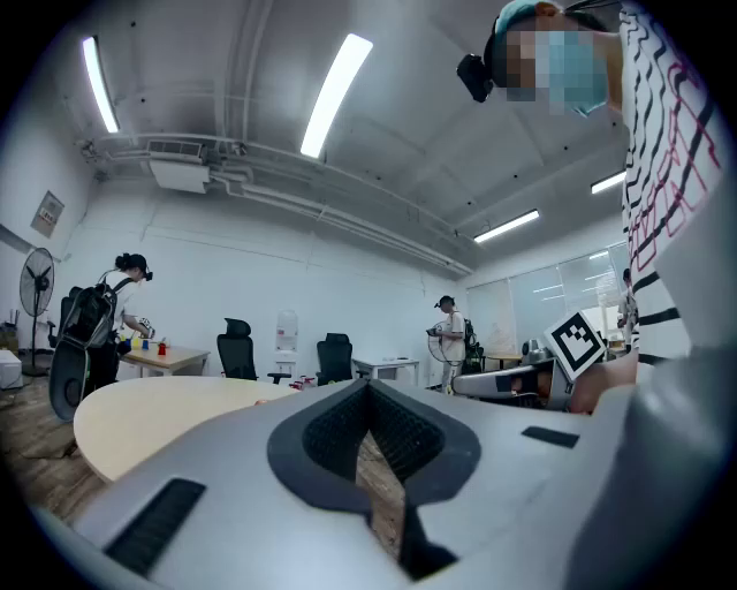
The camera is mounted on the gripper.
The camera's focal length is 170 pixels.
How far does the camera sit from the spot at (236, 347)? 137.1 centimeters
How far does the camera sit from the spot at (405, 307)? 346.5 centimeters
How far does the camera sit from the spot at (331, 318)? 264.9 centimeters
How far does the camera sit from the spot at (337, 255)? 296.3 centimeters
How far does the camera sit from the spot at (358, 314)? 290.8 centimeters
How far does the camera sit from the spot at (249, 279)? 216.1 centimeters
